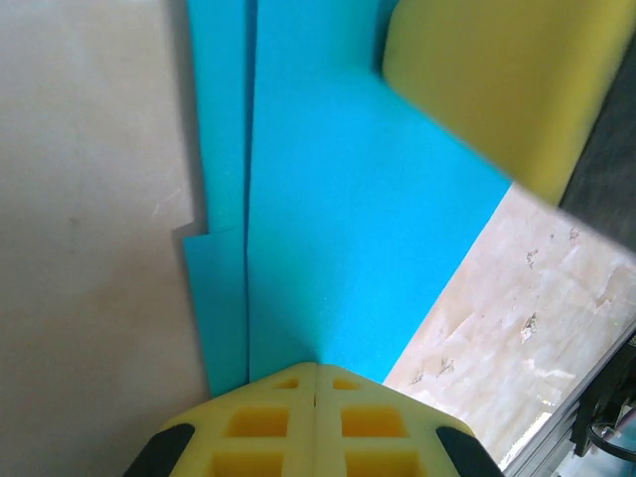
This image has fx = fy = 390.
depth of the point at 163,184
It's about 6.0 cm away.
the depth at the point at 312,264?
Its depth is about 8.1 cm.
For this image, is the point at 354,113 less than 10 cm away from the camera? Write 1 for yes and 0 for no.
1
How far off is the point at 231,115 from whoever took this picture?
It's about 6.2 cm away.
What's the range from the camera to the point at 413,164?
8.9 cm from the camera.
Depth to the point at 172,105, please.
Roughly 5.7 cm from the viewpoint.
